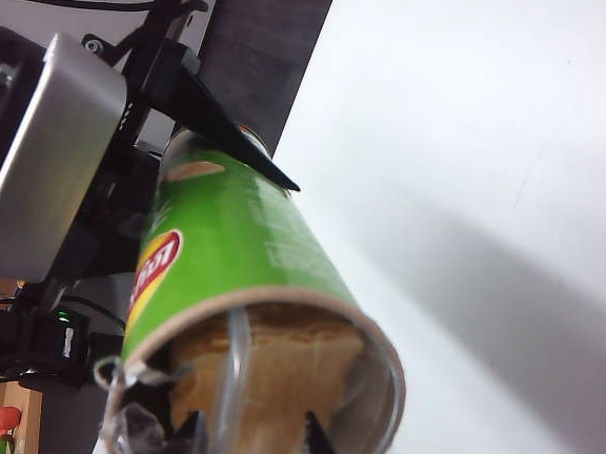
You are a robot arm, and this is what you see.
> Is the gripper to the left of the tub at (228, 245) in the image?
Nope
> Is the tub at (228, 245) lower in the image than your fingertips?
Nope.
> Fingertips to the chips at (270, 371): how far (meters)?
My estimate: 0.019 m.
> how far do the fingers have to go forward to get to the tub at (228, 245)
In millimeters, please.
46 mm ahead.
